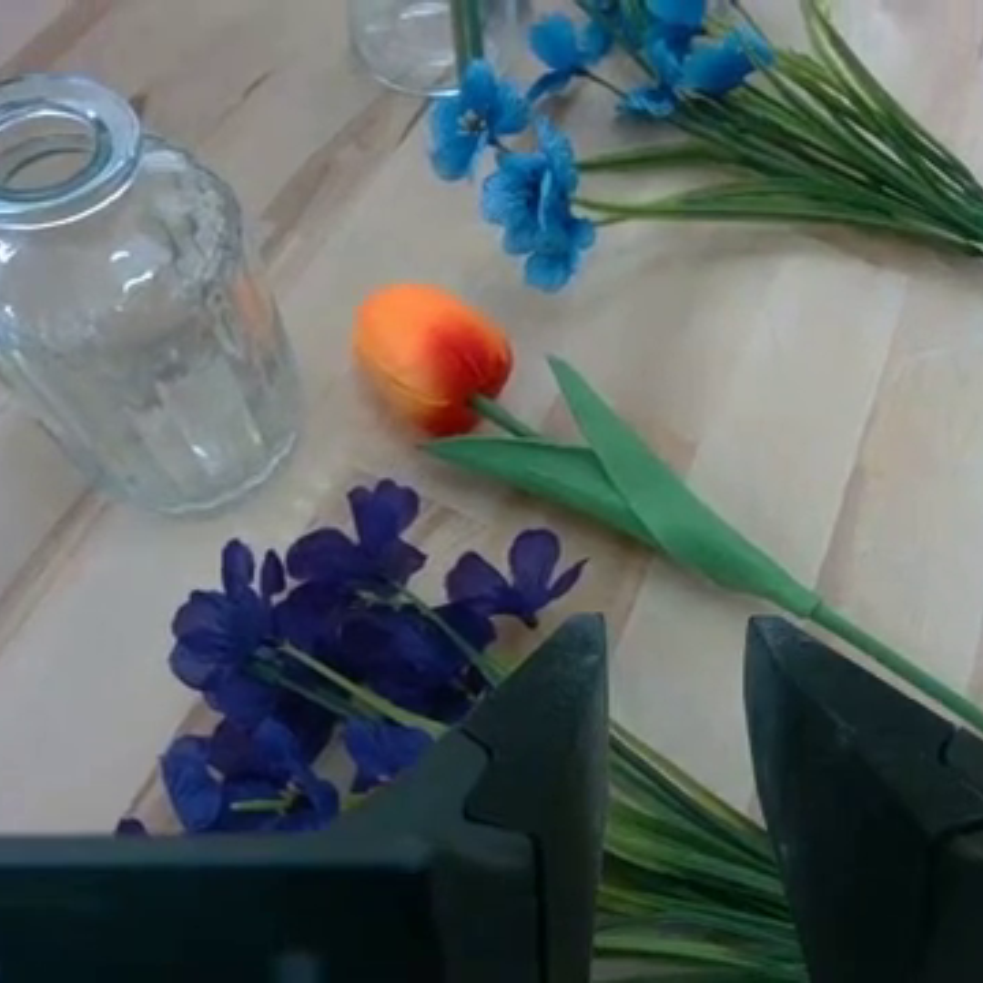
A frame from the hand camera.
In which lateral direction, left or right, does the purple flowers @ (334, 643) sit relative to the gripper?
Left, that's it.

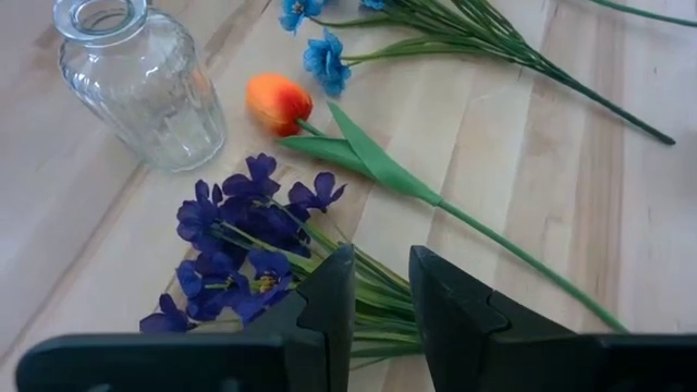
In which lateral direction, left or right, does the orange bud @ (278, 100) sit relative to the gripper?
Left, that's it.

